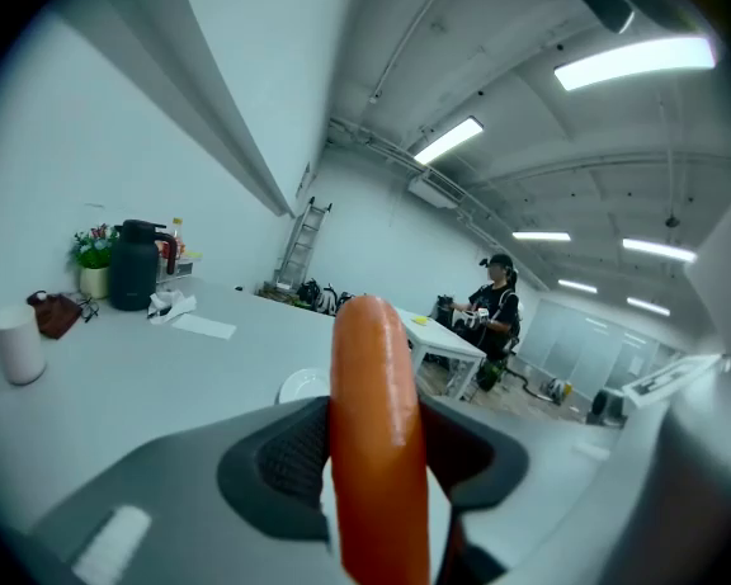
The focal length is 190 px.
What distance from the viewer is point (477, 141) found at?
2.077 meters

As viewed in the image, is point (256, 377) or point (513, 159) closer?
point (256, 377)

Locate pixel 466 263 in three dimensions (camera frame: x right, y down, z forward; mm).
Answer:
(2414, -722, 4273)

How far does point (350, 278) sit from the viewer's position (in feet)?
11.736

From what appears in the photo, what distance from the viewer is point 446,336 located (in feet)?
4.139

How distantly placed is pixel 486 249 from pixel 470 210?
1359 millimetres

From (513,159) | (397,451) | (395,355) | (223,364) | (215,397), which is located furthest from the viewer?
(513,159)

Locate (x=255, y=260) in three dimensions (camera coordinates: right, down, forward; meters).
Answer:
(-1.237, -0.369, 1.995)

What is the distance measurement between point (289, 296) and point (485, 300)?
2154 mm

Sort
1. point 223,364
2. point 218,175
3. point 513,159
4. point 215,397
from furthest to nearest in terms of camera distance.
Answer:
1. point 513,159
2. point 218,175
3. point 223,364
4. point 215,397

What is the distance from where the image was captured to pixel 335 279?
11.478 ft

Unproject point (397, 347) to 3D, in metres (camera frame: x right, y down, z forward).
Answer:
(0.016, 0.027, 0.091)

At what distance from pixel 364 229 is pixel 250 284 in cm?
225.8

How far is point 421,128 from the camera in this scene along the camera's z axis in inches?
82.20

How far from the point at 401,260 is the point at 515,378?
349.5cm

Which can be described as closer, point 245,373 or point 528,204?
point 245,373

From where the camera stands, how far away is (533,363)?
13.542 feet

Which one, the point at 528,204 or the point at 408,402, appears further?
the point at 528,204

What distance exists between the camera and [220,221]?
1018mm

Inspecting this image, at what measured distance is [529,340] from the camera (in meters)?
4.553

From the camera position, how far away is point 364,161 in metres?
3.283

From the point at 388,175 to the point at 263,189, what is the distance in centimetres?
274.0

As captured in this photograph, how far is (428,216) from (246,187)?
11.582ft
